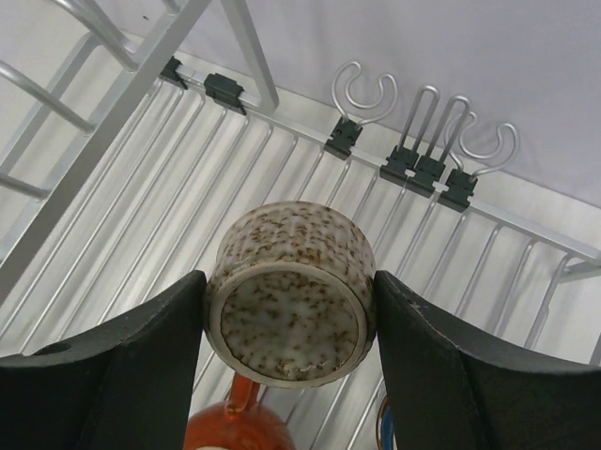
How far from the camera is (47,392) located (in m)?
0.05

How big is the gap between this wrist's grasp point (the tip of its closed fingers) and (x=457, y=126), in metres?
0.15

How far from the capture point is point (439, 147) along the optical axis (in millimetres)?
260

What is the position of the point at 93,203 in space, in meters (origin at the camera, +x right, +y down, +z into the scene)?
(-0.203, -0.024, 0.359)

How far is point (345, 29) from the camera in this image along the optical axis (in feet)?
0.81

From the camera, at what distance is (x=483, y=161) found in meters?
0.26

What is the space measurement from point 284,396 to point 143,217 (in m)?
0.21

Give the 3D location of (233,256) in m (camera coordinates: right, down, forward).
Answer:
(-0.023, 0.010, 0.127)

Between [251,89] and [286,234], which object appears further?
[251,89]

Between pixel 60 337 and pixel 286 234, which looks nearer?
pixel 286 234

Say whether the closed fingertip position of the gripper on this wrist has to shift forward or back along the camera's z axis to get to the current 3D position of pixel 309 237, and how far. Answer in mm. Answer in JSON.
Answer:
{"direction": "back", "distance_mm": 23}

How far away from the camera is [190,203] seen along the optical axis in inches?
13.66

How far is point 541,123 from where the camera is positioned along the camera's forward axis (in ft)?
0.78

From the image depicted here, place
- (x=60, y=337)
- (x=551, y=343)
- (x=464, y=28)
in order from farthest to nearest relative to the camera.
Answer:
(x=60, y=337) → (x=551, y=343) → (x=464, y=28)

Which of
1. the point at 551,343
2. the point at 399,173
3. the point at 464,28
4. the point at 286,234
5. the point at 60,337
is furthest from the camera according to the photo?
the point at 60,337

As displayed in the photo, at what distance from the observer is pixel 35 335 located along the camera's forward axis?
1.111 ft

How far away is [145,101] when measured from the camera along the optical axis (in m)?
0.38

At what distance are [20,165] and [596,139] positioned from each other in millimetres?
507

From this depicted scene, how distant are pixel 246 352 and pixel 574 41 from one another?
208 mm

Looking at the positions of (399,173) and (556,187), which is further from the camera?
(556,187)

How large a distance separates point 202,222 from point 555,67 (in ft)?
0.93

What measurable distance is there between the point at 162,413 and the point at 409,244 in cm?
25.4

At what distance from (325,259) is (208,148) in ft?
0.89

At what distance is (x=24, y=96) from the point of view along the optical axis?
40.5cm

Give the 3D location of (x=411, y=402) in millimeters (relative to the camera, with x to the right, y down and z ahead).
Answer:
(29, 46, 95)

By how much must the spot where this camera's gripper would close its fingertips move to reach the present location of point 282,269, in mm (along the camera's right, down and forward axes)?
(-2, -7, -30)

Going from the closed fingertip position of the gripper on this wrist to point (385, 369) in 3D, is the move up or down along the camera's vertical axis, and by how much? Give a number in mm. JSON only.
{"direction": "down", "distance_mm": 28}
